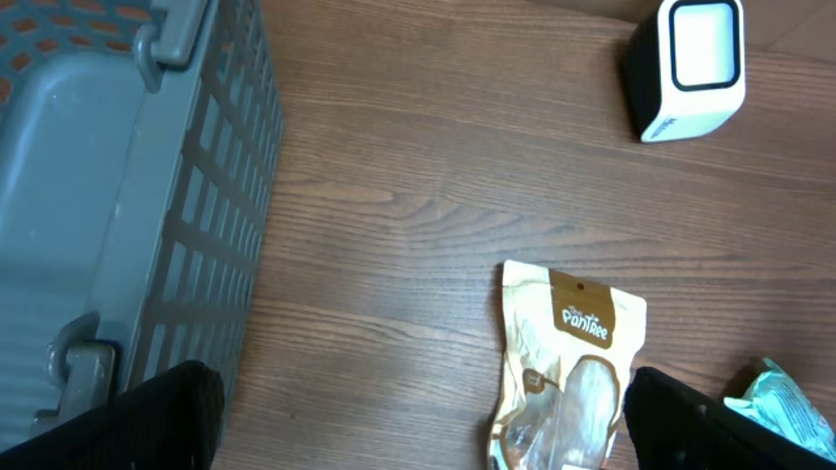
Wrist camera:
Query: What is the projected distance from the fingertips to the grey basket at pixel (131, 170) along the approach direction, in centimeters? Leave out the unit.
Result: 7.8
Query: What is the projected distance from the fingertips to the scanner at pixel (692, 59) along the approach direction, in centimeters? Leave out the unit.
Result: 35.8
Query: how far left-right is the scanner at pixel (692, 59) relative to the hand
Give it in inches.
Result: 10.1 to the right
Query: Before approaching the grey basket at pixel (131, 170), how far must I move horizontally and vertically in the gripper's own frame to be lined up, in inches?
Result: 4.1 to the left; 1.0 up
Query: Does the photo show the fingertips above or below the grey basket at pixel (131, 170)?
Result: below
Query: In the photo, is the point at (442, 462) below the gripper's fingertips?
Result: yes
